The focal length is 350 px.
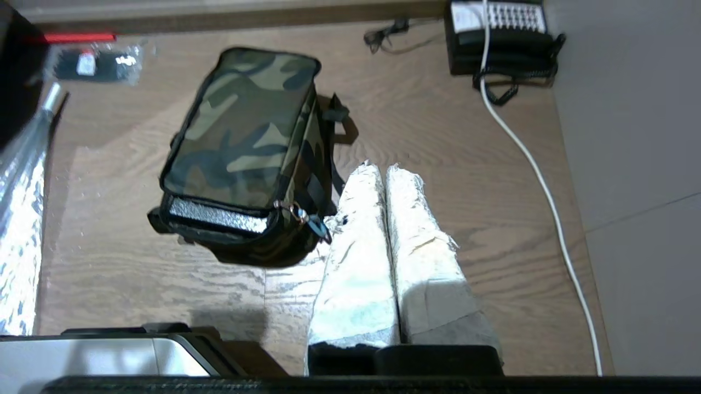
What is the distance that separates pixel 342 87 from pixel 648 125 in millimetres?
539

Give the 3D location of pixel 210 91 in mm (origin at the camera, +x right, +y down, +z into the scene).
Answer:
(-238, -184, 594)

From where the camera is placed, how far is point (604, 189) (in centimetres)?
59.6

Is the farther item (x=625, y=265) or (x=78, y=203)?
(x=78, y=203)

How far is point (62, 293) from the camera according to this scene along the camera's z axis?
2.205 ft

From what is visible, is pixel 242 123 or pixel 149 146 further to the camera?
pixel 149 146

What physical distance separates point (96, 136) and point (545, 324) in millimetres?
978

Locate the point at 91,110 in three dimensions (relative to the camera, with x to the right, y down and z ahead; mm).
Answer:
(-584, -203, 785)

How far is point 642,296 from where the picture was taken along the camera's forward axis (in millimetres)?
527

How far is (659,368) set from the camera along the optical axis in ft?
1.668

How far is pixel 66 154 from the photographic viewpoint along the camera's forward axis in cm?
75.8

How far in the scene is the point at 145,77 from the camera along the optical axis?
803 millimetres

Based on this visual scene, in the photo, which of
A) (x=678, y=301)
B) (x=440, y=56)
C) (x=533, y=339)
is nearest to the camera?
(x=678, y=301)

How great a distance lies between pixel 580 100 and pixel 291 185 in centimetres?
55.5

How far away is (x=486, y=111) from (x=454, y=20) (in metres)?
0.202

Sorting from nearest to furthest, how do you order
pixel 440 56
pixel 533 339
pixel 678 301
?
pixel 678 301 < pixel 533 339 < pixel 440 56

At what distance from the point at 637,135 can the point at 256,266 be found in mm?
660

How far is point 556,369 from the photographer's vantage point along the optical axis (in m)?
0.600

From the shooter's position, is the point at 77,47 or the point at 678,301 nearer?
the point at 678,301

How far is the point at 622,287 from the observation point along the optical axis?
22.37 inches

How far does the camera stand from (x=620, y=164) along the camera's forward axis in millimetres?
558

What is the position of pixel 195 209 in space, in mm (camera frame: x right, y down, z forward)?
(-238, 14, 536)

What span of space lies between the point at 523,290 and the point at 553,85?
435 millimetres
